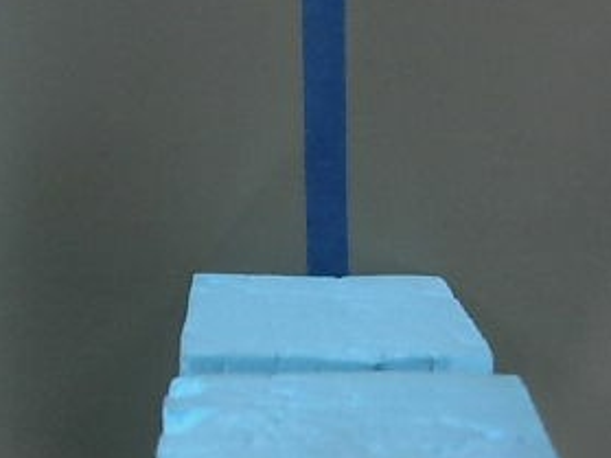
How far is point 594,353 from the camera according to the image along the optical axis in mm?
257

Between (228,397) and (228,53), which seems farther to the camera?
(228,53)

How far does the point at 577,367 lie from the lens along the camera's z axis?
0.846 feet

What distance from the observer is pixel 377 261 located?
25.0 cm

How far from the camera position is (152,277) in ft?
0.814

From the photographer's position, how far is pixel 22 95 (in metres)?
0.237

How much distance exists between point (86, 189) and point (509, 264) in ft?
0.343

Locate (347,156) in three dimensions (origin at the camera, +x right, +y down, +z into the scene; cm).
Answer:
(1.0, -1.7, 24.3)

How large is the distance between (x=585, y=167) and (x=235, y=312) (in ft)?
0.307

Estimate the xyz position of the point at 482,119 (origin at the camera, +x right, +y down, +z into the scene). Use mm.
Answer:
(42, -26, 243)

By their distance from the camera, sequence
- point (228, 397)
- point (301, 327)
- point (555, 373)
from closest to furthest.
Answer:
point (228, 397)
point (301, 327)
point (555, 373)

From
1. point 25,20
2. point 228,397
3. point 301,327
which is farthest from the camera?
point 25,20

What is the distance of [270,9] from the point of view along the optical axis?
0.235 m

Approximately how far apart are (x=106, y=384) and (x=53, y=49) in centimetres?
8.3

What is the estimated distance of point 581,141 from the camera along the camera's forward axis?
0.245 meters

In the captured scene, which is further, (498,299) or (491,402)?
(498,299)

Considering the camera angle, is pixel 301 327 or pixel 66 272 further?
pixel 66 272

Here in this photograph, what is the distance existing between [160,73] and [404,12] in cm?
5.8

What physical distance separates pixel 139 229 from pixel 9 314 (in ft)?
0.127

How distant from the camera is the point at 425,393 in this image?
0.172 m

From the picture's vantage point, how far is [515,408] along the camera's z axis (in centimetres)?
16.5

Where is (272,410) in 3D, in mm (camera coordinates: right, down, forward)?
(-5, 29, 162)
